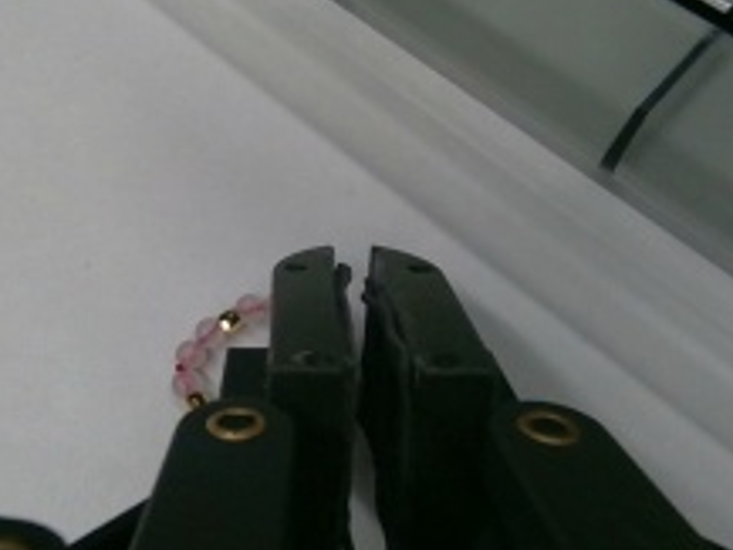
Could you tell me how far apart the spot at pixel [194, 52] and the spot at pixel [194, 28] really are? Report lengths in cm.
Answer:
0.6 cm
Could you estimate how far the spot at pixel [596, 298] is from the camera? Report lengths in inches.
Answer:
4.6 in
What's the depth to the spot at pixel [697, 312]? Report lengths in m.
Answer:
0.118 m
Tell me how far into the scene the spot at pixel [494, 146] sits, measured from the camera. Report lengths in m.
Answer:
0.127 m
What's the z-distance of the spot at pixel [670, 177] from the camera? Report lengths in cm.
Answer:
12.6 cm
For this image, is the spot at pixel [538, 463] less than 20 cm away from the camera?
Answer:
Yes
